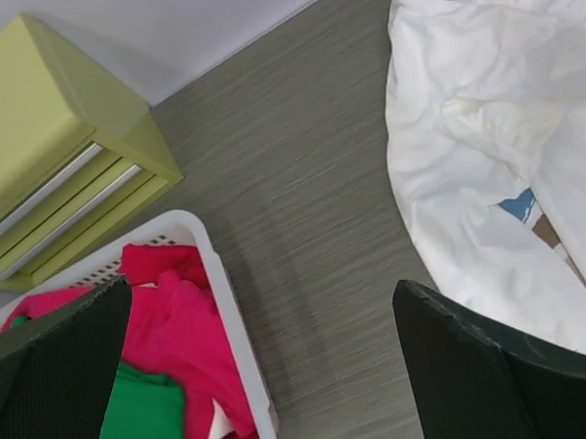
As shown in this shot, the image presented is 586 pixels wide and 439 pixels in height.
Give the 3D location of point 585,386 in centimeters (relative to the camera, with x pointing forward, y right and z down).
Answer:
(6.2, 4.1, 2.3)

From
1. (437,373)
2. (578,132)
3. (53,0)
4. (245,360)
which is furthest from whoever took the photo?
(53,0)

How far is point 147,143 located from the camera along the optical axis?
0.519 m

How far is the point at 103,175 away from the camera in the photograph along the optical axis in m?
0.486

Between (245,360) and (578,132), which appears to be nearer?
(245,360)

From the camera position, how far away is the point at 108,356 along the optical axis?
0.400 ft

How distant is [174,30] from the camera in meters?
0.535

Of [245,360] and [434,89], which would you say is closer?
[245,360]

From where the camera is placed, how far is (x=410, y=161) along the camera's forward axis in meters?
0.447

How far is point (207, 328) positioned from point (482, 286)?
25.1cm

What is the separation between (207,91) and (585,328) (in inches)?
19.19

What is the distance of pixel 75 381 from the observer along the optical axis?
101 millimetres

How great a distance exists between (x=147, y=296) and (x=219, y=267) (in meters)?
0.106

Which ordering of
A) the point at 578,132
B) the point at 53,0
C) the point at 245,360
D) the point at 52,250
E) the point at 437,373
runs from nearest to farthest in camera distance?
1. the point at 437,373
2. the point at 245,360
3. the point at 578,132
4. the point at 53,0
5. the point at 52,250

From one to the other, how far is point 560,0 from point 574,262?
25.0 cm

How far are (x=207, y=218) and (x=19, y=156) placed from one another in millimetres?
209

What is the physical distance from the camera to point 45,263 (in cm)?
57.4

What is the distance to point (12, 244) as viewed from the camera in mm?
507

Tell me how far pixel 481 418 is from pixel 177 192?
1.667 ft

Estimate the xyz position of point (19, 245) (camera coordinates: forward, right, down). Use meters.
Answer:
(0.516, -0.331, 0.032)

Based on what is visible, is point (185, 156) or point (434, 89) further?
point (185, 156)

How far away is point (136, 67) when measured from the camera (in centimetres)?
56.0

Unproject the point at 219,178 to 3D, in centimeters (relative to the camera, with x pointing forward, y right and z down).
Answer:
(53.9, -9.1, -5.0)
